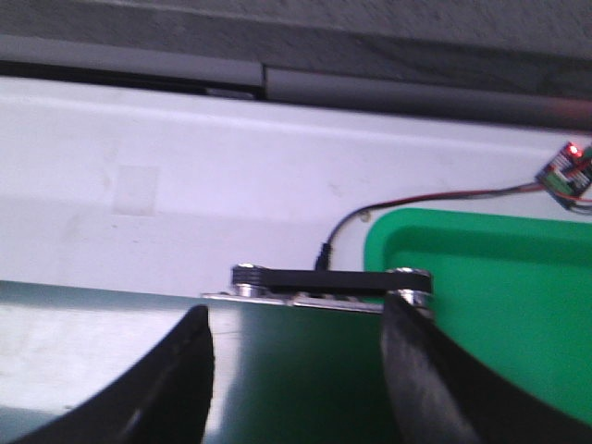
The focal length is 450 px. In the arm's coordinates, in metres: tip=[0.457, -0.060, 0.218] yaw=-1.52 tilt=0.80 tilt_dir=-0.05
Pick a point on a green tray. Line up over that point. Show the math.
Green tray: pixel (512, 277)
Where the gripper would land: (277, 381)
Gap right in the image ~ 0.174 m
Gap up in the image ~ 0.076 m
Image right, in the arm's axes = (cos(yaw), sin(yaw)) = (cos(-1.52), sin(-1.52)) = (0.051, -0.999)
Image up, in the arm's axes = (-sin(yaw), cos(yaw)) = (0.999, 0.051)
Move = gap right * image right + gap up * image up = 0.174 * (0.051, -0.999) + 0.076 * (0.999, 0.051) = (0.085, -0.170) m
Goal = tip + move = (0.457, -0.060) + (0.085, -0.170) = (0.542, -0.230) m
Distance to move = sqrt(0.085**2 + (-0.170)**2) = 0.190 m
Lined up before the move (within 0.02 m)? 0.190 >= 0.02, so no
